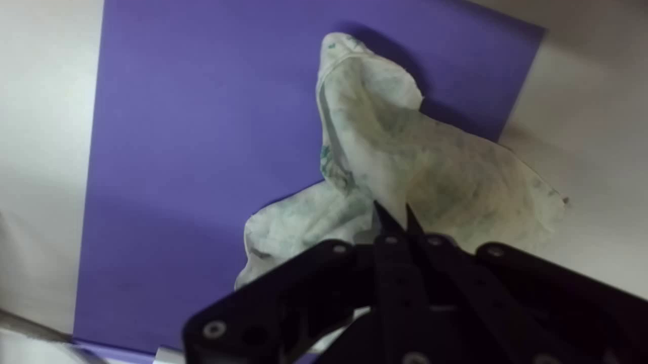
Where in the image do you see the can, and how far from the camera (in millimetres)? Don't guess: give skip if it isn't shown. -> skip
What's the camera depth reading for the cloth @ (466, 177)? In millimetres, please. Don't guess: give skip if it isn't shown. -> about 205 millimeters
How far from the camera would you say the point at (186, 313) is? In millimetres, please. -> about 288 millimeters
